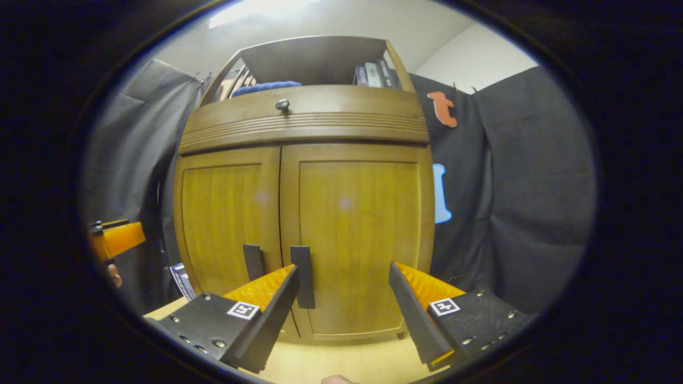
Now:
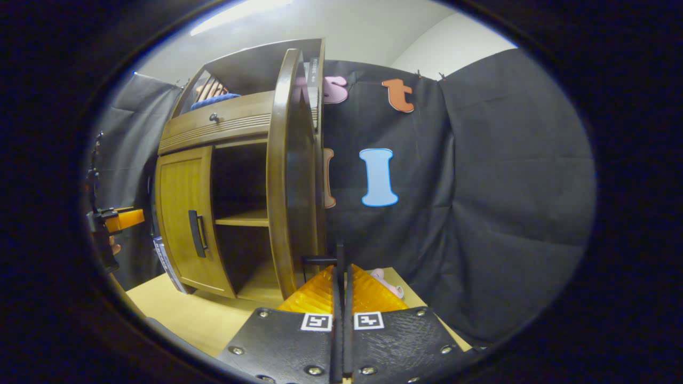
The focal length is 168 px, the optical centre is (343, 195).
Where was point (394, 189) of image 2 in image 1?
[448, 205]
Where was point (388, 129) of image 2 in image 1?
[438, 144]
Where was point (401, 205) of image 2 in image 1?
[453, 220]
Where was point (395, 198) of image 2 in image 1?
[449, 214]
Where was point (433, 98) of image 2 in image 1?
[470, 113]
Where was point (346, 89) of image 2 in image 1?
hidden
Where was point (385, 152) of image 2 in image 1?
[438, 168]
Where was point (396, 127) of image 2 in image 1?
[444, 142]
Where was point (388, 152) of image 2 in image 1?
[441, 168]
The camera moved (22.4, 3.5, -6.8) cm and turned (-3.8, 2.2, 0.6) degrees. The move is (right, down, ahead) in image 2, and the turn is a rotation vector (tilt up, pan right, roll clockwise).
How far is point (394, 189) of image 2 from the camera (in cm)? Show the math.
In image 1: (448, 205)
Lens distortion: too large to triangulate
Estimated depth ≈ 79.8 cm
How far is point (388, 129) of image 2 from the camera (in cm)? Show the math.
In image 1: (438, 144)
Lens distortion: too large to triangulate
Estimated depth ≈ 80.8 cm
